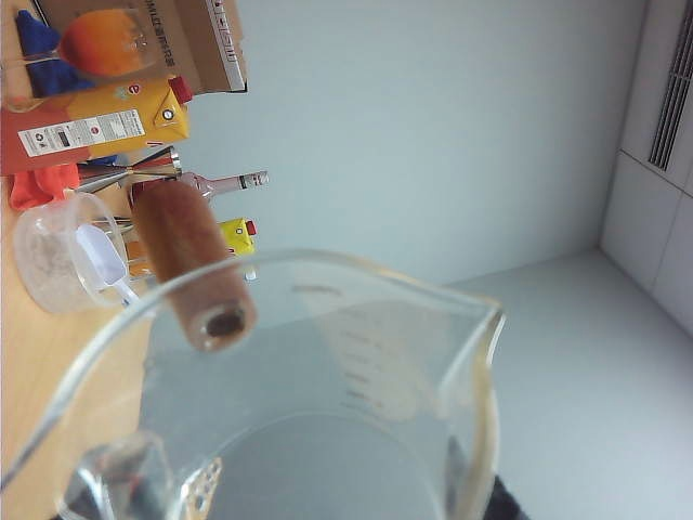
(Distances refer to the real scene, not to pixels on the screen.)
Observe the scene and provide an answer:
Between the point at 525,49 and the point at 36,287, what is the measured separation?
1.887m

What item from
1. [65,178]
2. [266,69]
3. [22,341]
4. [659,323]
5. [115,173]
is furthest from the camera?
[659,323]

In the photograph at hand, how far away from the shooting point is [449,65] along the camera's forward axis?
1.877 metres

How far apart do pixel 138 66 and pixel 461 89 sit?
5.054 ft

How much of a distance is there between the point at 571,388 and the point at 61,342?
1868 millimetres

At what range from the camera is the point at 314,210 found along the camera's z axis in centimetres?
208.3

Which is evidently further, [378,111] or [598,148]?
[598,148]

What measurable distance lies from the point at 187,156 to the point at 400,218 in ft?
3.038

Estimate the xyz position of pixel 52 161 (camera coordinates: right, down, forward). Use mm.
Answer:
(-348, -112, 573)

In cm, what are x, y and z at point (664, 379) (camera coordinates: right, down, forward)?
(123.1, 47.9, 195.3)

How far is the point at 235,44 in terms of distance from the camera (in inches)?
34.60

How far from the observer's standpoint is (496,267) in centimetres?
251.6

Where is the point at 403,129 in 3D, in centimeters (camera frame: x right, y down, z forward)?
(20.2, -51.5, 196.9)

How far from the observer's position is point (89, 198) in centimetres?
66.7

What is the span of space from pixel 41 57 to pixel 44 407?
0.429 meters

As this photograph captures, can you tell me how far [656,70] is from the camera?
2044 millimetres

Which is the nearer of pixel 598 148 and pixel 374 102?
pixel 374 102

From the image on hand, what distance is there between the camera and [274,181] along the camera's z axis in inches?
77.42

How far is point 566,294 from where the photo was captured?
237.9 centimetres

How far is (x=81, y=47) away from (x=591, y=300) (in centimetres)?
230.2

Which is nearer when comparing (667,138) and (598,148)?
(667,138)

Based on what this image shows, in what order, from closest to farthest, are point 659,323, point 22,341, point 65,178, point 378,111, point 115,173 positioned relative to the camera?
point 22,341 → point 65,178 → point 115,173 → point 378,111 → point 659,323

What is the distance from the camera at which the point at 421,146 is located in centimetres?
203.2
